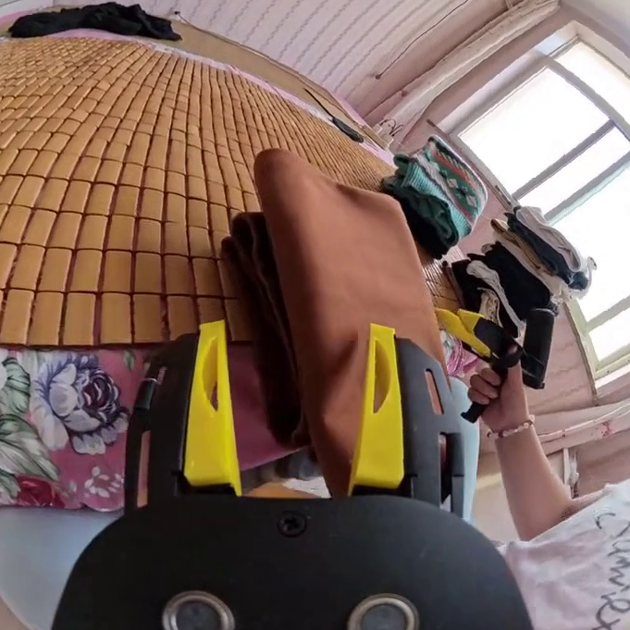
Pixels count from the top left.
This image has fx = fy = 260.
depth of the point at (109,143) relative to the point at (117,264), how much more
I need it in centimetres. Digits only.
4
What's the camera's distance to the point at (513,262) (centimetres)? Digits only.
63
What's the z-distance of the point at (169,163) from the camera (centimetres)? Digits only.
26
The point at (369,150) is how far from the camera (centimetres)? Digits only.
106
The point at (181,228) or the point at (439,203), farther from camera?
point at (439,203)
What's the as-the-crow-flies distance from the point at (439,203) to the point at (513,262) (centimetres)? Digits only.
29
